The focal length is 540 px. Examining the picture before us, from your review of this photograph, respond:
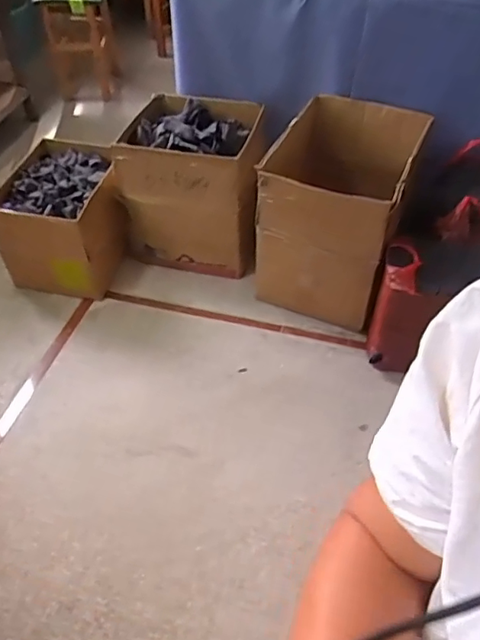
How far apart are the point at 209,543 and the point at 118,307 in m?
0.82

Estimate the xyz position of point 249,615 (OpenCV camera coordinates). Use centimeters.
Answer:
(2.1, 63.9, 117.4)

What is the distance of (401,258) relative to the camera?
1367 millimetres

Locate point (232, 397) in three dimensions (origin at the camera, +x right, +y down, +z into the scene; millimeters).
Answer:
(-22, 219, 1529)

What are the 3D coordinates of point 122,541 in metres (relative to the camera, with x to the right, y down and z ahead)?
(-0.277, 0.523, 1.278)

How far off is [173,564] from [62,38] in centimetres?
230.8

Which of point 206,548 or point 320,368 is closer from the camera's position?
point 206,548

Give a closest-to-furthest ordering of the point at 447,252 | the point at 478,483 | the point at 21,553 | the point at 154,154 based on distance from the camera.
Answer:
the point at 478,483, the point at 21,553, the point at 447,252, the point at 154,154

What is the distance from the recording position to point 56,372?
61.89 inches

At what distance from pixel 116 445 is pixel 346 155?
1.07 metres

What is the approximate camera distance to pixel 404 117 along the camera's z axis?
1597 millimetres

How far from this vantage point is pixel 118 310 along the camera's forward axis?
1.76 metres

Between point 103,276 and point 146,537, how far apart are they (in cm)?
79.4

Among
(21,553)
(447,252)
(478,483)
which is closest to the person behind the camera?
(478,483)

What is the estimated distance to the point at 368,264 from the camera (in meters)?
1.56

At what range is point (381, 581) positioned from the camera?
34.9 centimetres

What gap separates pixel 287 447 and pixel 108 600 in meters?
0.56

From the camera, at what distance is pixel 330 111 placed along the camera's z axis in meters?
1.58

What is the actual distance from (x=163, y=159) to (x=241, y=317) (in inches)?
21.64

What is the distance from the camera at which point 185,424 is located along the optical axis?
1481mm

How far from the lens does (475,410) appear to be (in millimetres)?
244

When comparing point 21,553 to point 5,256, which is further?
point 5,256

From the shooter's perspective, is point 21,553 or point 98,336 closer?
point 21,553
